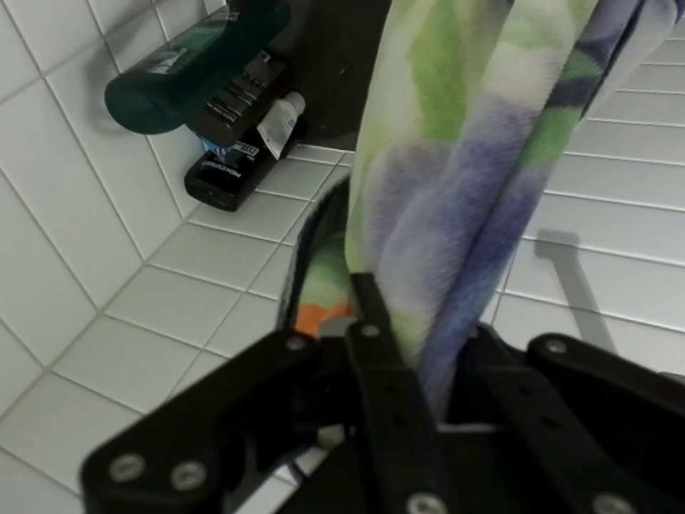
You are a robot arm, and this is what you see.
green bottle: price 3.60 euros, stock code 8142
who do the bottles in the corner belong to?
can't tell from the photo

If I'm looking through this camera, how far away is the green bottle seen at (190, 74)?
0.44 m

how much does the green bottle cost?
the green bottle is listed at 3.60 euros.

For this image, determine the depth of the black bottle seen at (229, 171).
0.57 m

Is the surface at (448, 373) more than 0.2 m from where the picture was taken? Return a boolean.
false

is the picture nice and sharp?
not really, it's a bit soft and grainy, though you can still make things out.

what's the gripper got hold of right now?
it's gripping a soft, multicolored cloth that looks like a towel.

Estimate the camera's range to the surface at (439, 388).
0.13 m

